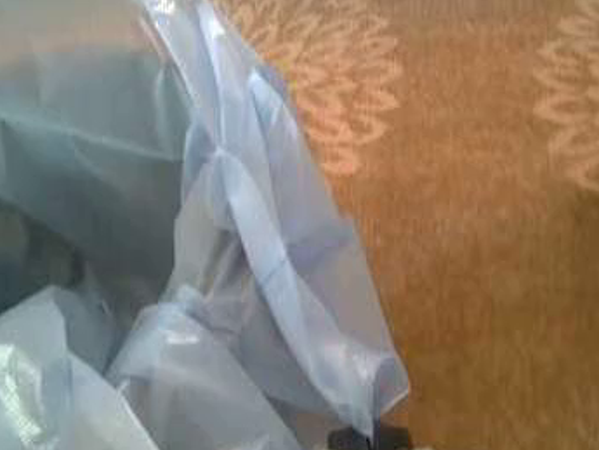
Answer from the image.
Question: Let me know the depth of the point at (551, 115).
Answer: It's about 61.4 centimeters away.

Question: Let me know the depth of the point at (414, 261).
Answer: It's about 53.9 centimeters away.

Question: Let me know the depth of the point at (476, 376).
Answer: It's about 46.4 centimeters away.

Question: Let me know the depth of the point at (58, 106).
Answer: It's about 26.9 centimeters away.

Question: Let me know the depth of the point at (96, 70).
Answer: It's about 26.4 centimeters away.

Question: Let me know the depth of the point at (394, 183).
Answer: It's about 59.8 centimeters away.

